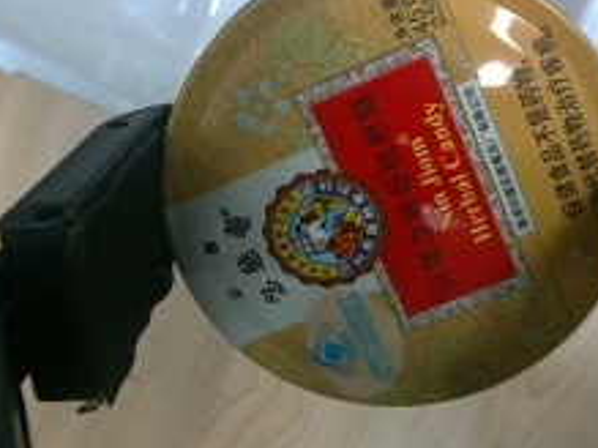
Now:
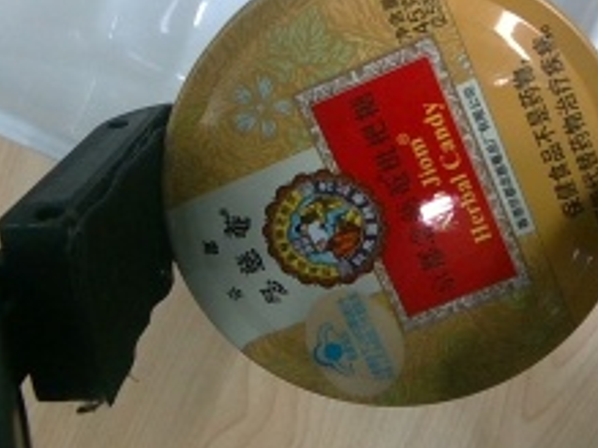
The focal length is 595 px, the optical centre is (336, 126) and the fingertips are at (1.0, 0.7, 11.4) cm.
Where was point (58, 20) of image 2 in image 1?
out of view
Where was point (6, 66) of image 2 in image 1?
[38, 27]
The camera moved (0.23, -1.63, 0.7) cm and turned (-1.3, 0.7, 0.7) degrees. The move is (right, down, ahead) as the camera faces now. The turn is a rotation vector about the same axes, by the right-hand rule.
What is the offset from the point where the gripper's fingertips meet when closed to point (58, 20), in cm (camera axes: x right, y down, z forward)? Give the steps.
In image 1: out of view, so can't triangulate
Depth: about 24.0 cm
Right of the camera = (x - centre x) * depth / focal length = (58 - 336) * 24.0 / 595 = -11.2 cm
Down from the camera = (y - centre y) * depth / focal length = (20 - 126) * 24.0 / 595 = -4.3 cm
From the fingertips = (right, down, depth) - fingertips = (-11.2, -4.3, 24.0) - (1.0, 0.7, 11.4) = (-12.2, -5.0, 12.6) cm
Between the fingers? no
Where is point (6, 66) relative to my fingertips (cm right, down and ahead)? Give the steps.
In image 1: (38, 27)
Lens distortion: small
With the camera's turn undone = (38, 27) rotated by (1.3, -0.7, -0.7) degrees = (26, 16)
Disparity in y = 16 - 66 = -50 px
Pixels from centre = 16 - 126 = -110 px
Depth = (focal length * move down - pixels from centre * move ahead) / disparity = (595 * (-1.63) - (-110) * 0.7) / (-50) = (-969.85 - (-77)) / (-50) = -892.85 / (-50) = 17.9 cm
Right of the camera = (x - centre x) * depth / focal length = (6 - 336) * 17.9 / 595 = -9.9 cm
Down from the camera = (y - centre y) * depth / focal length = (66 - 126) * 17.9 / 595 = -1.8 cm
From the fingertips = (right, down, depth) - fingertips = (-9.9, -1.8, 17.9) - (1.0, 0.7, 11.4) = (-10.9, -2.5, 6.5) cm
Between the fingers? no
